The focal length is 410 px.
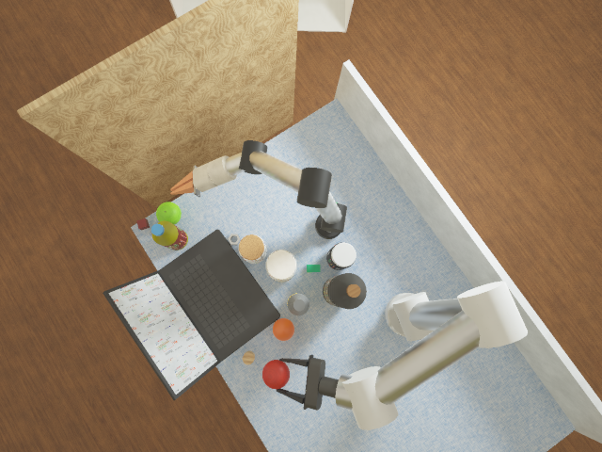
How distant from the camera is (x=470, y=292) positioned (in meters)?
0.868

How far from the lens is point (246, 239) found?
3.745ft

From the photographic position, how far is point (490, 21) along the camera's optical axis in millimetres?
2228

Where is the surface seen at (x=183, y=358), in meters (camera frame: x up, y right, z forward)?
(-0.354, -0.315, 1.101)

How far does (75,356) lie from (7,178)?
93.2 cm

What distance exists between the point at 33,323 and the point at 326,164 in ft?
5.199

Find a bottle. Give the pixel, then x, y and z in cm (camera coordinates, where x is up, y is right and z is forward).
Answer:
(298, 304), at (-20.0, -0.7, 105.5)

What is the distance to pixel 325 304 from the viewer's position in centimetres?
124.0

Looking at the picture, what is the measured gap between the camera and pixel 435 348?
2.832ft

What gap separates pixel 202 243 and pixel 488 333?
0.805 meters

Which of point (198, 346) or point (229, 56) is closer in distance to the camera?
point (198, 346)

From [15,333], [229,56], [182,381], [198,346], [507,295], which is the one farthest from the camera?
[15,333]

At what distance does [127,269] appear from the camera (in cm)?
194.5

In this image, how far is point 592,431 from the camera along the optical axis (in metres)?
1.133

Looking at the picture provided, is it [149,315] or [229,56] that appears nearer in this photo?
[149,315]

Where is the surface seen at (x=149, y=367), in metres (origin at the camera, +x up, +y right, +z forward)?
(-0.649, -0.698, 1.879)

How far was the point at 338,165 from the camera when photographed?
4.299 feet

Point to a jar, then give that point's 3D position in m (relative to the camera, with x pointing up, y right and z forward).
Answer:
[281,266], at (-0.110, -0.054, 1.139)

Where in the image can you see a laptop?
(193, 312)

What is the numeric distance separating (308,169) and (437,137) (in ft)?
4.841
